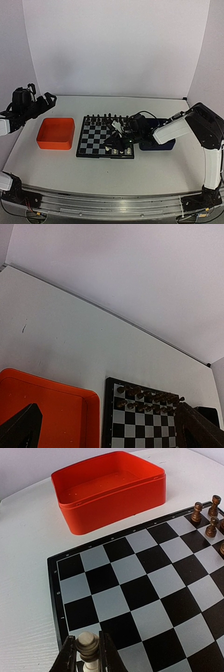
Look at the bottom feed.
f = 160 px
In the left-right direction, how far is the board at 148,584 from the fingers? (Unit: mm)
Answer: 63mm right
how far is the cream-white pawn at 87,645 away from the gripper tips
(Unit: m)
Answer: approx. 0.011m
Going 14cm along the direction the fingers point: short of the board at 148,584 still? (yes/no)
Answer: no
